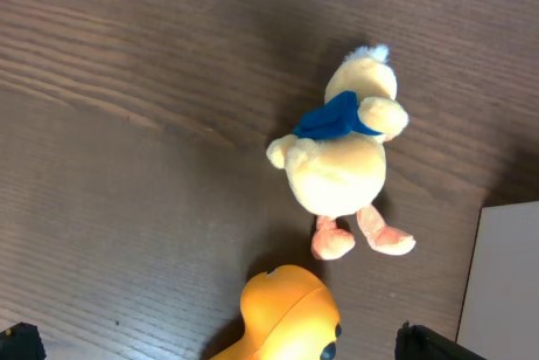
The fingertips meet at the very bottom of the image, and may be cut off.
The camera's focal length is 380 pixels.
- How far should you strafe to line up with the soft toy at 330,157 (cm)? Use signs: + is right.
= 7.4
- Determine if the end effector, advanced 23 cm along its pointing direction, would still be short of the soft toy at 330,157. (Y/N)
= N
